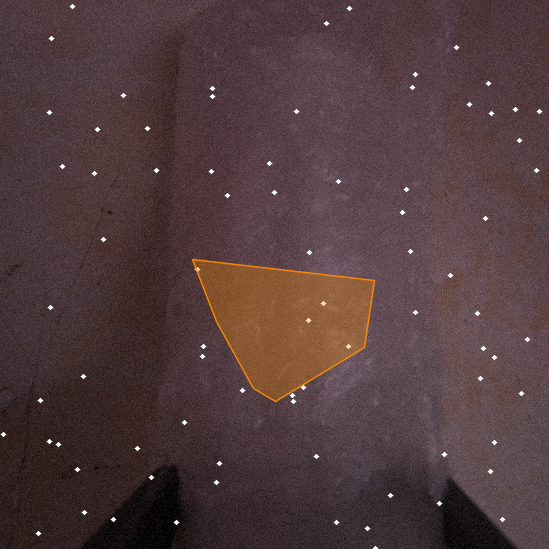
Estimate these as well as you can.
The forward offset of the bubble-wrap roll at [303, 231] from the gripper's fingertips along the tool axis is 1 inch.
